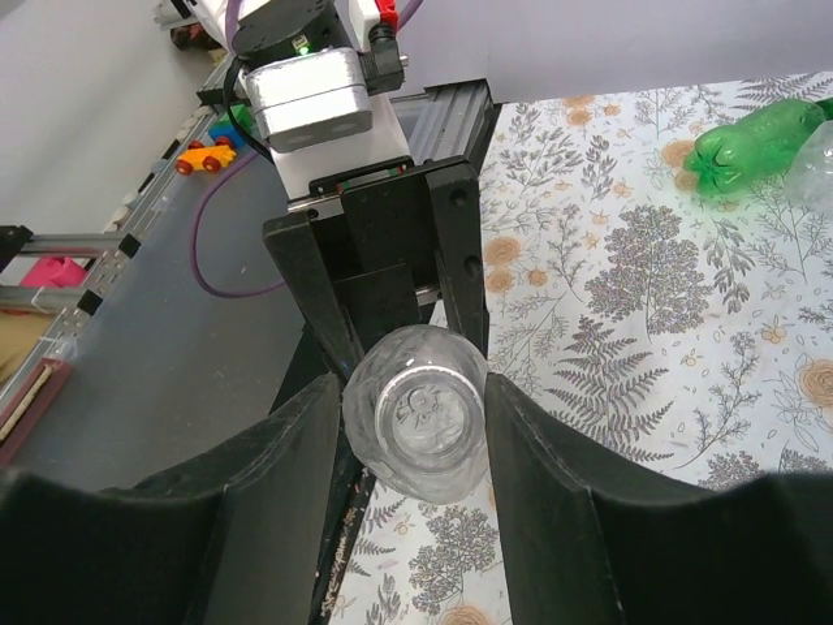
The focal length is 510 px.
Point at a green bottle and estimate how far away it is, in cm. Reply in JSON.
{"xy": [752, 149], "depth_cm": 44.0}
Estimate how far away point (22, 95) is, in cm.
190.8
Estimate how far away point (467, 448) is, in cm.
15.6
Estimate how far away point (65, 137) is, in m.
2.050
